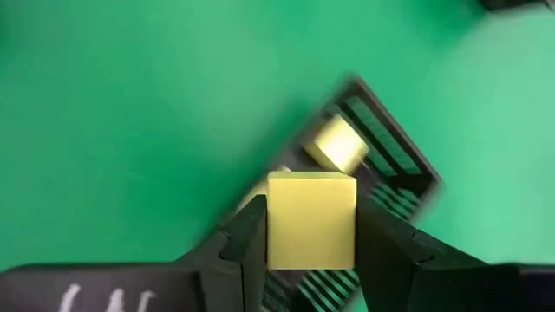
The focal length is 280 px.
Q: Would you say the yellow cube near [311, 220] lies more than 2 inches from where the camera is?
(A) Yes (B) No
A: A
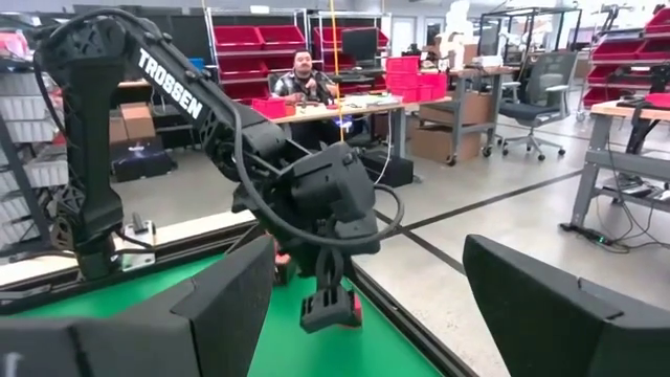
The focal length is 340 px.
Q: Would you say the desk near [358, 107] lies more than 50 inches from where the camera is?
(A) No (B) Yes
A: B
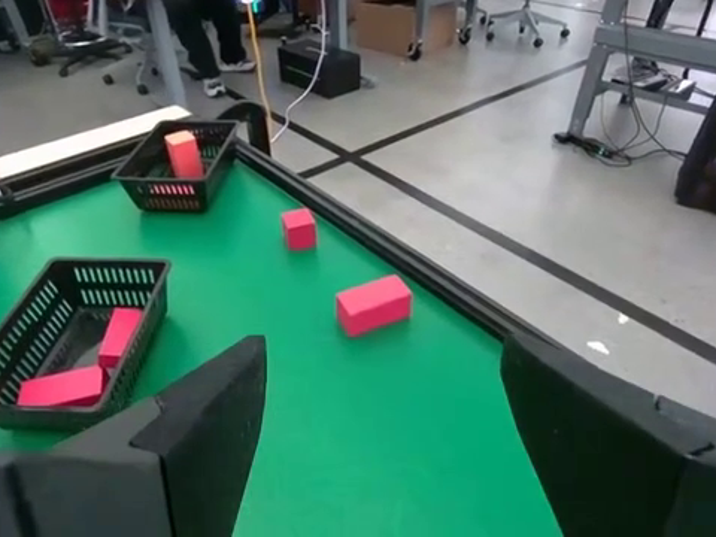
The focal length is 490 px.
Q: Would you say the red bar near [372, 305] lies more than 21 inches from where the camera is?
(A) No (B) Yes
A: A
